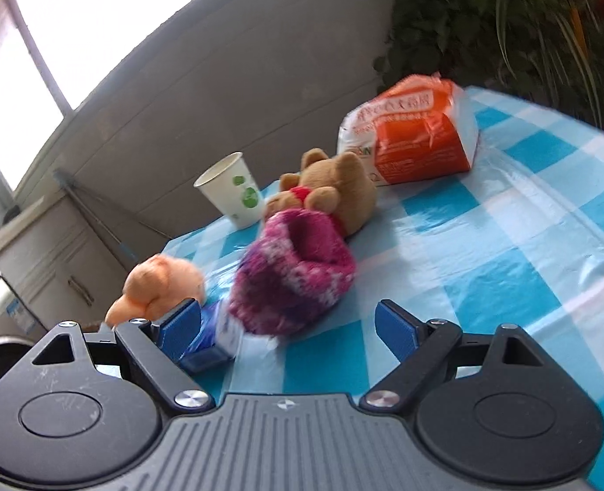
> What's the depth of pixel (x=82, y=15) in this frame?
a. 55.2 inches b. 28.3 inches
b
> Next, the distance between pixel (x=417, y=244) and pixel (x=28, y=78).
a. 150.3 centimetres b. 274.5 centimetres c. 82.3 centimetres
a
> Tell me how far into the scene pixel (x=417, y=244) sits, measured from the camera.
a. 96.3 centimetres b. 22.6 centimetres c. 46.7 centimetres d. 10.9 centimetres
b
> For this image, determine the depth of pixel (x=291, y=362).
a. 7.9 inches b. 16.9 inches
a
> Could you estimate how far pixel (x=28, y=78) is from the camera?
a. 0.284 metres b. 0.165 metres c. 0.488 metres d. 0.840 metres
d
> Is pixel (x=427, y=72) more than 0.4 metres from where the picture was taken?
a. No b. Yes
b
